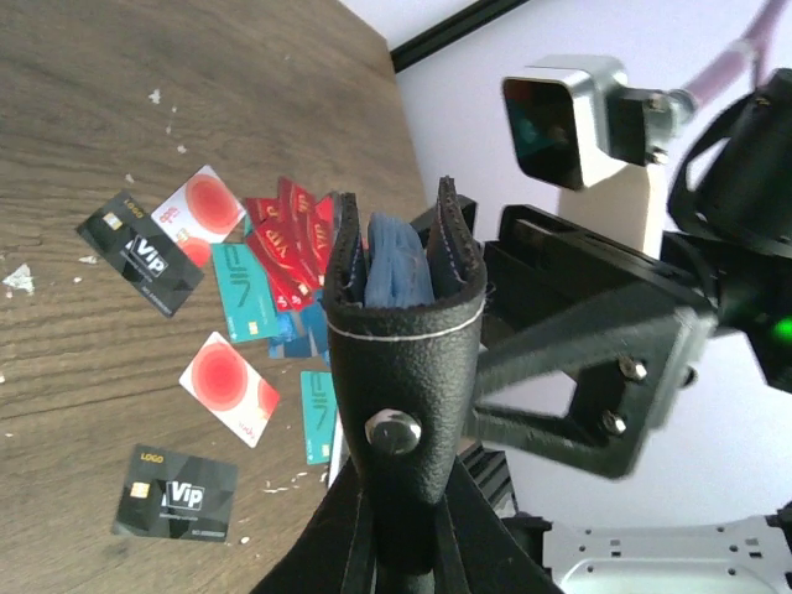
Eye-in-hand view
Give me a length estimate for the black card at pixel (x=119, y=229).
Around 85 millimeters
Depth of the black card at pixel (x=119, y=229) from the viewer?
Around 339 millimeters
